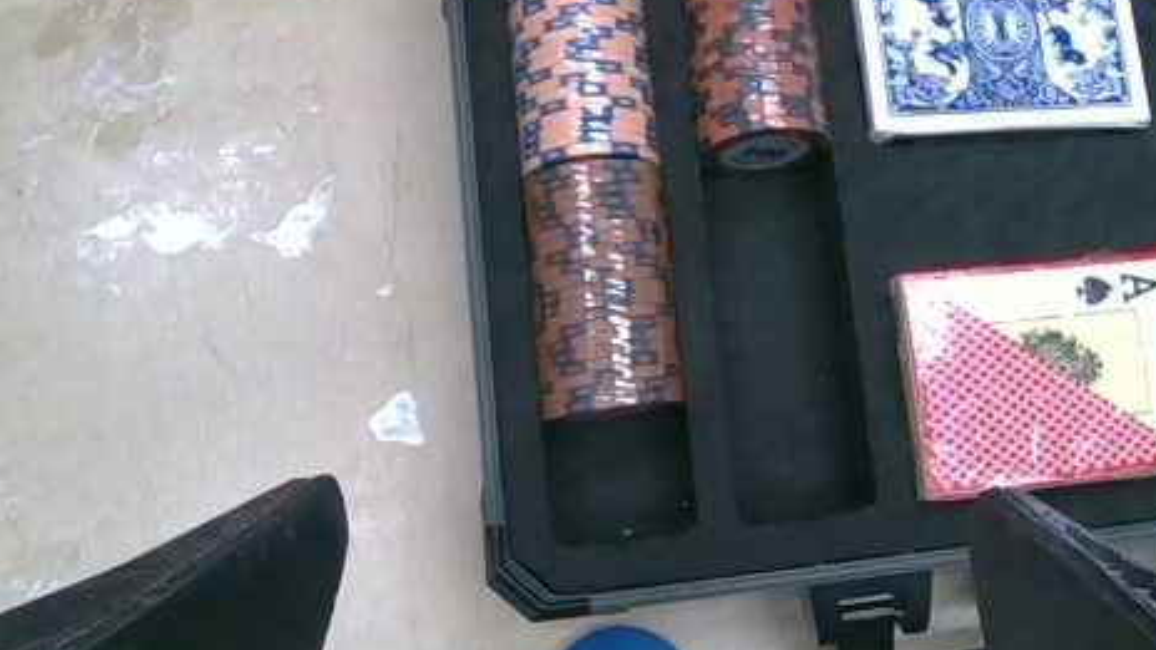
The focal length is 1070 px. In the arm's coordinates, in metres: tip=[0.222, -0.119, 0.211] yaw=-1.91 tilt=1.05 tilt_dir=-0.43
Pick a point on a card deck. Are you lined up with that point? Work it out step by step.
Card deck: at (992, 8)
Spot straight below the gripper: (587, 525)
Gap right in the image ≈ 0.118 m
Gap up in the image ≈ 0.156 m
Image right, in the arm's axes = (cos(yaw), sin(yaw)) = (cos(-1.91), sin(-1.91)) = (-0.333, -0.943)
Image up, in the arm's axes = (-sin(yaw), cos(yaw)) = (0.943, -0.333)
Move = gap right × image right + gap up × image up = 0.118 × (-0.333, -0.943) + 0.156 × (0.943, -0.333) = (0.108, -0.163) m
Target = tip + move = (0.222, -0.119) + (0.108, -0.163) = (0.330, -0.282) m
Distance to move = √(0.108² + (-0.163)²) = 0.196 m
Lined up (within 0.02 m)? 0.196 ≥ 0.02, so no
